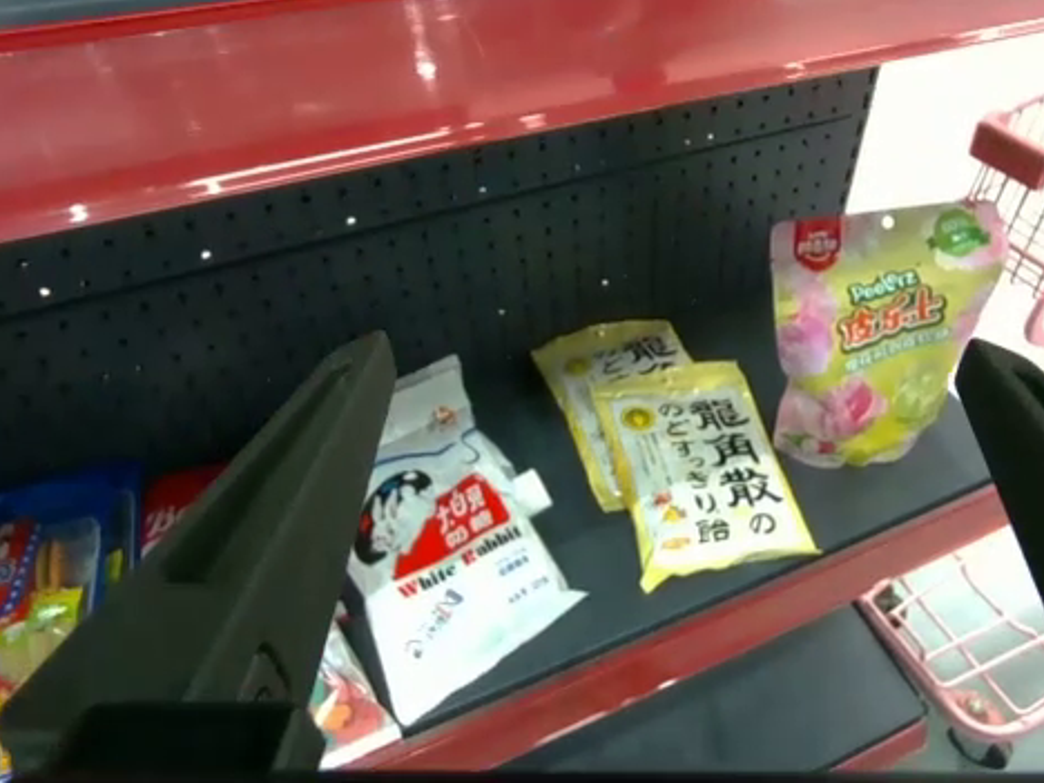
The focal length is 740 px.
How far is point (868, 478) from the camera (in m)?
0.592
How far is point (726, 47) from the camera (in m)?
0.202
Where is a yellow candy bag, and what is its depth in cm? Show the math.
Location: (694, 458)
Edge pixels: (622, 490), (773, 452)
Apparent size = √((773 - 622)² + (490 - 452)²) = 156 px
Physical size ≈ 12.5 cm
Depth = focal length · physical size / apparent size = 740 · 12.5 / 156 = 59.3 cm
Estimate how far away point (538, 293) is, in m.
0.642
